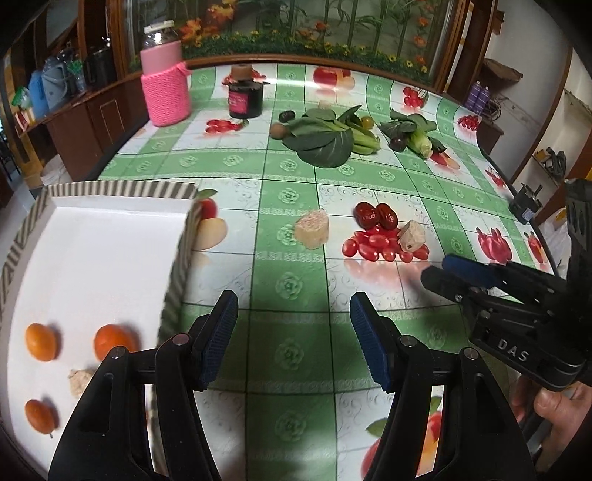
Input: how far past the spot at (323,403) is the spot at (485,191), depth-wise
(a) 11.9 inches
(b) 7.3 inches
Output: (b) 7.3 inches
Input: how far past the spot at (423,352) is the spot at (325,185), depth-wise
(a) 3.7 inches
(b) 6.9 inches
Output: (b) 6.9 inches
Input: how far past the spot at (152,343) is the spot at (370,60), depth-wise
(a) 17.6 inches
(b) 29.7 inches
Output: (b) 29.7 inches
